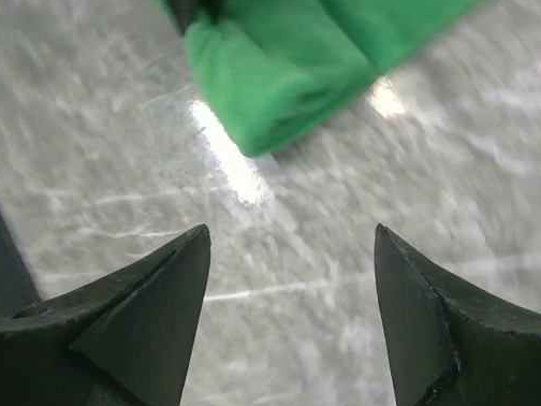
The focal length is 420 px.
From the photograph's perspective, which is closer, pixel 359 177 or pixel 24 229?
pixel 359 177

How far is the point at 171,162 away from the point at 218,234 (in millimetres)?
65

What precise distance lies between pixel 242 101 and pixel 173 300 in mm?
163

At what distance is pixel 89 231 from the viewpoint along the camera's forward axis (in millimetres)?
344

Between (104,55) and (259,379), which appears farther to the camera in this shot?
(104,55)

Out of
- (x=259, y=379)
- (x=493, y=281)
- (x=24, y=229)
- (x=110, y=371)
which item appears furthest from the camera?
(x=24, y=229)

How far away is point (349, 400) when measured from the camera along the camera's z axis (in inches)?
11.43

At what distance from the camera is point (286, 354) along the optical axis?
0.302 m

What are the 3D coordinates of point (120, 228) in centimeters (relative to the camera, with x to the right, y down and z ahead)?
(-11.5, 1.9, 33.6)

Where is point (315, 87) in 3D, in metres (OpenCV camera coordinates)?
(0.026, -0.068, 0.246)

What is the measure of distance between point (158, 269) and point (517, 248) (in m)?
0.239

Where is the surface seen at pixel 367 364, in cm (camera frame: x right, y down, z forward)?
(6.6, 11.0, 28.6)

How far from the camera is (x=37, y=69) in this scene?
0.353 metres

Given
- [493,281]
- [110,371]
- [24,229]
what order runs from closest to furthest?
[110,371]
[493,281]
[24,229]

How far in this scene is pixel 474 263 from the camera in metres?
0.265

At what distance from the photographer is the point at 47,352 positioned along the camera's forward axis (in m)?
0.061

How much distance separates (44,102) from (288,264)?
0.780ft

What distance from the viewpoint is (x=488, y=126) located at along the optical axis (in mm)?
259

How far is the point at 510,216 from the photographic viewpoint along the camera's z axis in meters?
0.258

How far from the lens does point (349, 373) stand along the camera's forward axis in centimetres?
29.0

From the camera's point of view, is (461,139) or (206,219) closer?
(461,139)

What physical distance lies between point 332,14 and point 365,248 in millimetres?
160

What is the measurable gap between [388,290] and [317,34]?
0.621 feet
